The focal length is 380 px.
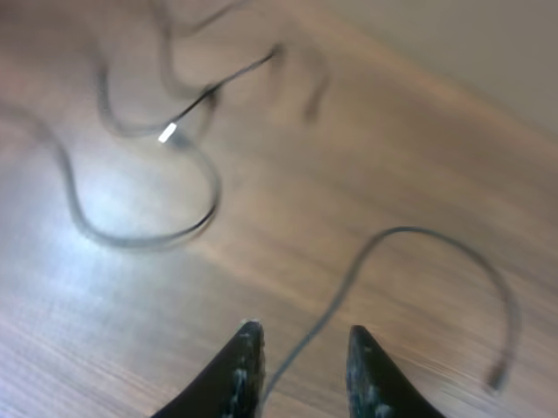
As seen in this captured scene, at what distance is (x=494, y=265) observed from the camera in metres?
0.447

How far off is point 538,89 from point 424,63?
156mm

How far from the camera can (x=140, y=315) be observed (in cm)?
37.0

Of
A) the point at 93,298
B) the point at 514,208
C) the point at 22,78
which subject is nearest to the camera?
the point at 93,298

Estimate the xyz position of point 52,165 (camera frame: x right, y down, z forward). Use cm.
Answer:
(-23.0, -4.5, 40.3)

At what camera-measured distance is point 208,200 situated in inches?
16.40

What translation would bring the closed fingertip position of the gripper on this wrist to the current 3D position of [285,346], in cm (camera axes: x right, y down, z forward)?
(0.0, 10.5, 28.6)

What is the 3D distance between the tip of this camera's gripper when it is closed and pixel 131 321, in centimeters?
31.8

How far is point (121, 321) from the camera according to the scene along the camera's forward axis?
0.367 m

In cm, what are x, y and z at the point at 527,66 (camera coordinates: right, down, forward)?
(32.1, -18.5, 46.0)

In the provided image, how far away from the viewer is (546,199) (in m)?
0.492

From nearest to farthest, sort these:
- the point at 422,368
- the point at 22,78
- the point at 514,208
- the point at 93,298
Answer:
the point at 93,298 → the point at 422,368 → the point at 22,78 → the point at 514,208

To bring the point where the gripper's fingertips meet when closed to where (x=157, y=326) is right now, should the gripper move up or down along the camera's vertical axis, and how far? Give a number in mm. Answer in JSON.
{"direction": "down", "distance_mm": 79}

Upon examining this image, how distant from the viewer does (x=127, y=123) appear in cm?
43.0

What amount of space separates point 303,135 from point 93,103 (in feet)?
0.779

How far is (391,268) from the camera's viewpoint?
42.5 centimetres

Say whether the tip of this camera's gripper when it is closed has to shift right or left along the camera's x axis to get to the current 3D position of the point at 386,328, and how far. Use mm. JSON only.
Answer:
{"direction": "right", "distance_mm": 110}

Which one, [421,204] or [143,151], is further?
[421,204]

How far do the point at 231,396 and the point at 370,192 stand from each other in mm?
410

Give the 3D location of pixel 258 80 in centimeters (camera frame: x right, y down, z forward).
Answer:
(-2.5, -16.1, 47.6)

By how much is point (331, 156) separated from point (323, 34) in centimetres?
18.6

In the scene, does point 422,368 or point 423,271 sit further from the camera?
point 423,271

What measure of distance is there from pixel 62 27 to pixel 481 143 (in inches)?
21.56

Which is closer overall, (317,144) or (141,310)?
(141,310)

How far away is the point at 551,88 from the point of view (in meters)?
0.468

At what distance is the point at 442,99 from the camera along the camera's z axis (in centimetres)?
51.5

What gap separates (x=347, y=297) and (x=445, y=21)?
1.206 feet
